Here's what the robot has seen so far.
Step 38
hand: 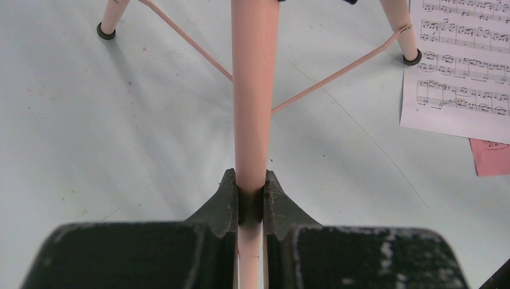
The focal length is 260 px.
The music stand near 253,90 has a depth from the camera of 88 mm.
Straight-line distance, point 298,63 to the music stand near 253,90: 254 mm.
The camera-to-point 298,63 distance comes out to 322 mm.
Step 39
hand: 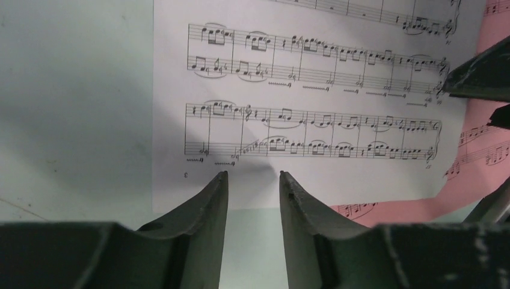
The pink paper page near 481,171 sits 212 mm from the camera.
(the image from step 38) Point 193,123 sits 306 mm from the camera.
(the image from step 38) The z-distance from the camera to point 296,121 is 308 mm.
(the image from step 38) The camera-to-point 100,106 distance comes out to 307 mm.
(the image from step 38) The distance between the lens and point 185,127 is 305 mm.
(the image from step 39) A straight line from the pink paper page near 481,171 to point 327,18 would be 186 mm long.
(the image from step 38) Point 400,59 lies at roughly 325 mm from the camera.
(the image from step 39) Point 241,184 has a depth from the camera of 157 mm.
